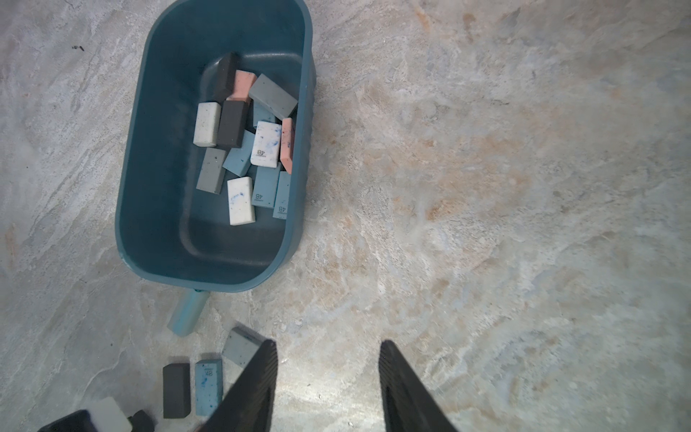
The TCP must translate sideways to align with the pink eraser near (286, 128), by 43 millimeters to the left.
Relative to where the gripper currently aims, the block eraser near (267, 137) lies 64 millimeters to the left and 45 millimeters up.
The white eraser near (241, 210) lies ahead of the gripper tips, along the gripper axis, by 158 millimeters.
Relative to the end effector, the white eraser near (241, 210) falls on the left.
Going by the hand-eye camera, the hand must shift toward the pink eraser near (286, 128) up.
Projected onto the approach axis, the distance from the fingertips to the pink eraser near (286, 128) comes to 176 millimeters.
